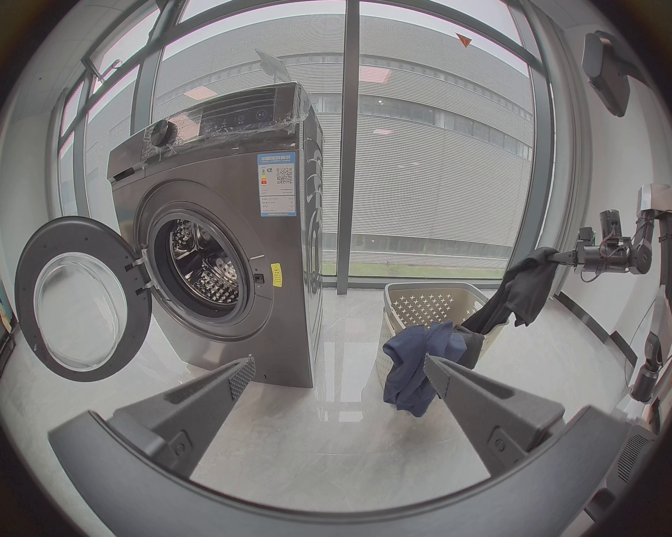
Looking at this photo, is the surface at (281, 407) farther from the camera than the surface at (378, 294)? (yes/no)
no
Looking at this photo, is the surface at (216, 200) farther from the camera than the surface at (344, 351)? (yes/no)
no
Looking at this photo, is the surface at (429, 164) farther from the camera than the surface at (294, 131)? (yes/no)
yes
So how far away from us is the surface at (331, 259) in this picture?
Roughly 1.22 m.
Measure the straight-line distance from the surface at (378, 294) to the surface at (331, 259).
Close to 0.39 m.
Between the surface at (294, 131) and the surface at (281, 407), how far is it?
0.76 m
